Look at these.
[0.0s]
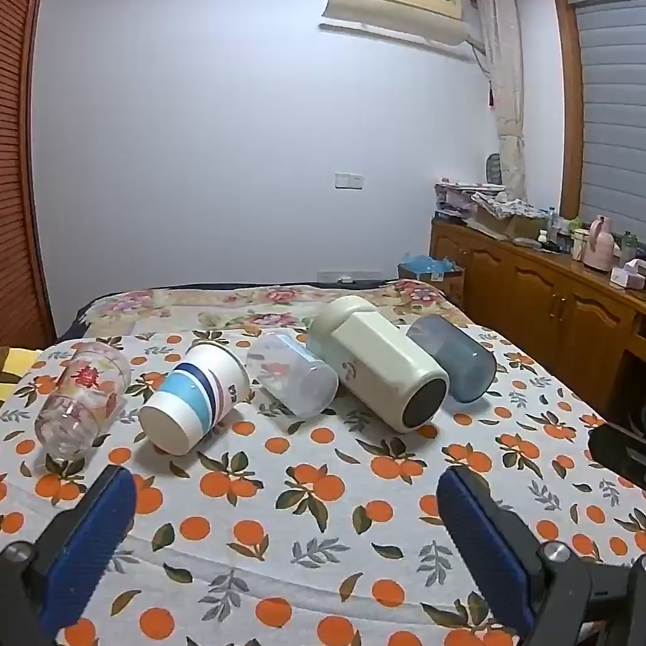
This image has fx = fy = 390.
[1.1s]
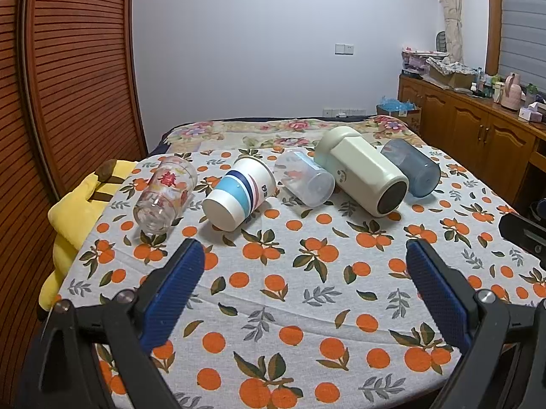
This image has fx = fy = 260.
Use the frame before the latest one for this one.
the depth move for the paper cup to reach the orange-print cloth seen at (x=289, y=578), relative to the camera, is closer
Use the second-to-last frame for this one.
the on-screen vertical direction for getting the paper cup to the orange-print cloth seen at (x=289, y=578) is down
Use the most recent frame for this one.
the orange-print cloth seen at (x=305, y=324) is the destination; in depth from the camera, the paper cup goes closer
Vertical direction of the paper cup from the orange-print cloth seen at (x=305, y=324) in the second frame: up
